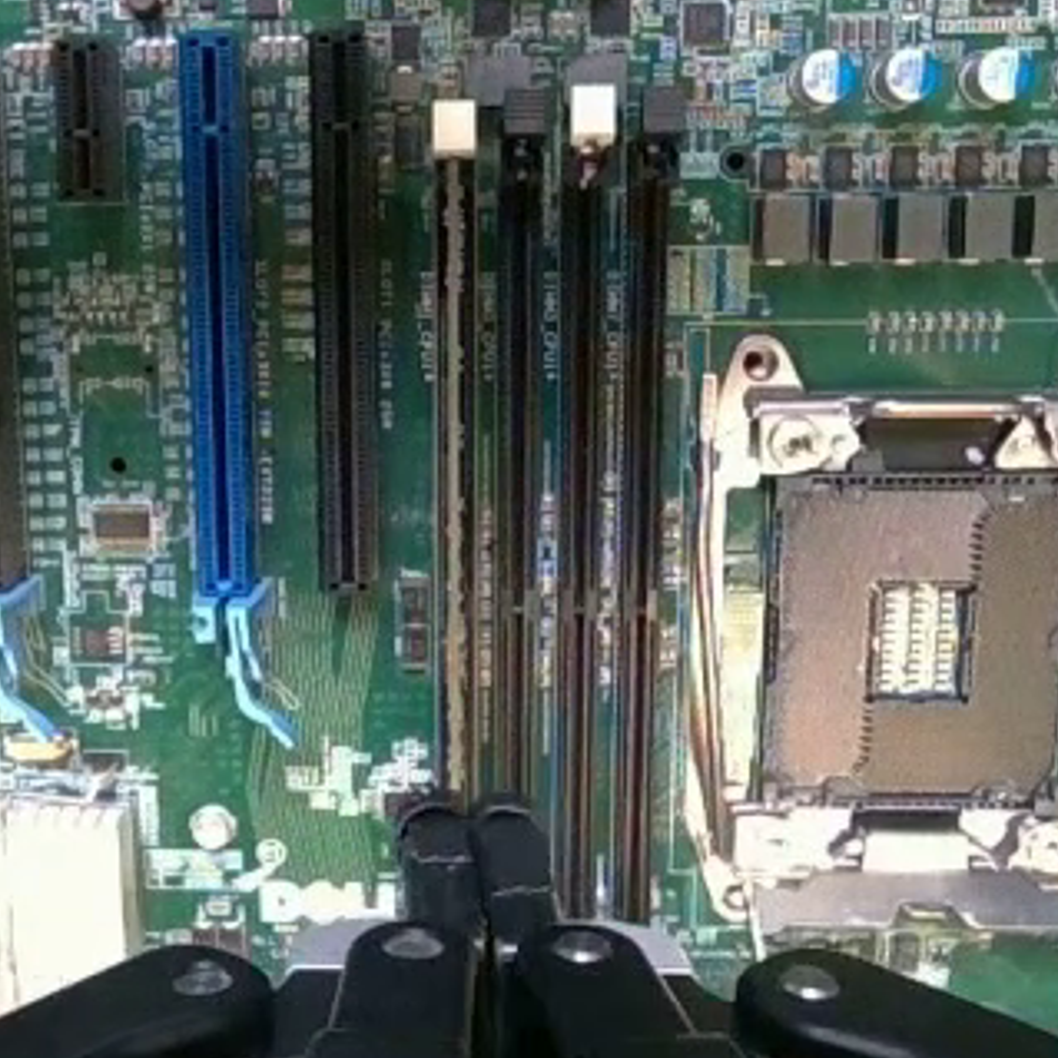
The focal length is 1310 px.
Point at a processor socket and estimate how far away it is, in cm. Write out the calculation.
Position in the image: (923, 645)
Edges: (922, 908), (927, 391)
Apparent size = √((927 − 922)² + (908 − 391)²) = 517 px
Physical size ≈ 8.7 cm
Distance from the camera = focal length × physical size ÷ apparent size = 1310 × 8.7 ÷ 517 = 22.0 cm
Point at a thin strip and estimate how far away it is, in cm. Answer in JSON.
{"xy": [459, 479], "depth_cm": 21.8}
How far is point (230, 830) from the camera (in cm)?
23.3
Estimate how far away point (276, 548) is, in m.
0.224
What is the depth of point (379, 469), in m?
0.220
